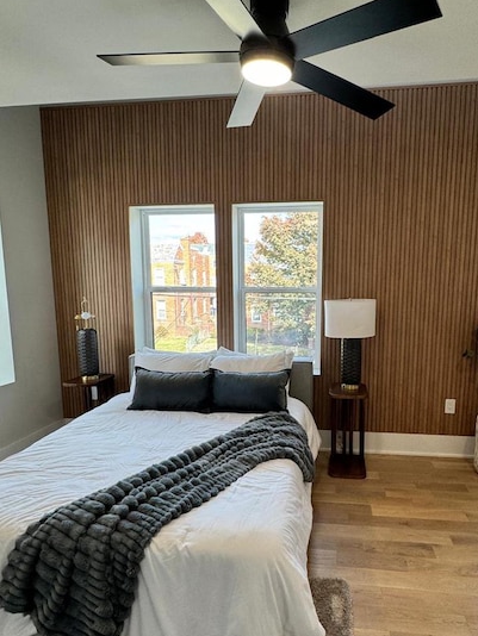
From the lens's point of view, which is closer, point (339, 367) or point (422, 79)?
point (422, 79)

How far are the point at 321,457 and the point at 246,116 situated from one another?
2639mm

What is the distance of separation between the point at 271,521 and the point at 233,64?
2.26 m

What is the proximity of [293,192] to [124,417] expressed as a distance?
7.26 feet

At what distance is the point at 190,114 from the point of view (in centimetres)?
359

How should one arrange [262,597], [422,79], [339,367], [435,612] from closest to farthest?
[262,597] < [435,612] < [422,79] < [339,367]

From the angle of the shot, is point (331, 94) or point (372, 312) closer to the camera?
point (331, 94)

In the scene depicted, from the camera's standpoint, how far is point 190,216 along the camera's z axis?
384cm

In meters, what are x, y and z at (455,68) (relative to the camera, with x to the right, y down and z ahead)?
(1.17, -1.32, 2.17)

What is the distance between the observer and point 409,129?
3229 mm

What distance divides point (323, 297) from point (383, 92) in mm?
1662

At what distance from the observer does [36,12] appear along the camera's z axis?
1.91 metres

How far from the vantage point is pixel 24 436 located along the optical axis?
12.1 ft

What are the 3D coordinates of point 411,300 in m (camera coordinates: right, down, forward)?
(1.46, -0.13, 3.32)

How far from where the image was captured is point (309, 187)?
11.3 feet

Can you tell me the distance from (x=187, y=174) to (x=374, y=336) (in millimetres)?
2110

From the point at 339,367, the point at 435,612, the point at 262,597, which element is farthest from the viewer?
the point at 339,367

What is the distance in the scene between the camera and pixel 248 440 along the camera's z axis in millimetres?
2227

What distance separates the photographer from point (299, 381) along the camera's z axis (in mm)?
3359

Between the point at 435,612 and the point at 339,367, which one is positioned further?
the point at 339,367

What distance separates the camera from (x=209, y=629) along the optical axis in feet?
4.41

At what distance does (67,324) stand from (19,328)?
0.46m

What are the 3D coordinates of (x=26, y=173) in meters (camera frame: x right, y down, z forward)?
(-1.78, -1.21, 3.78)
